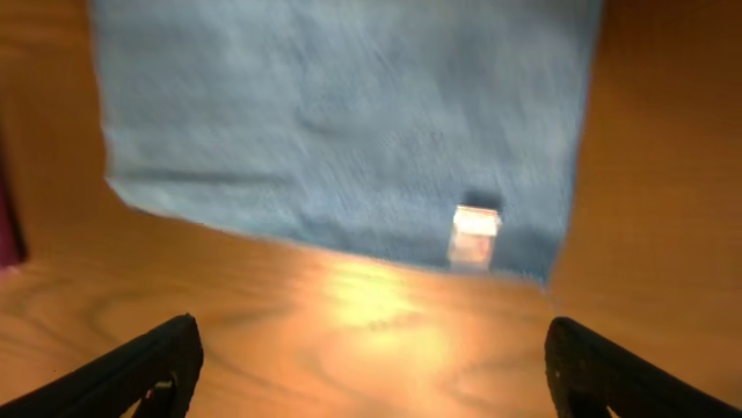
Looking at this frame, should the TCP go left to align with the blue cloth located at <315, 117>? Return JSON.

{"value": true}

How far in the gripper's pointing direction does the small white tag located at <478, 222> lie beyond the fingertips (meters)? Return JSON.

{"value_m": 0.116}

If I wanted my jaws lined up with the small white tag located at <478, 222>, how far would I slide sideways (meters)? Return JSON. Use signs: + is left.

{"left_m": -0.061}

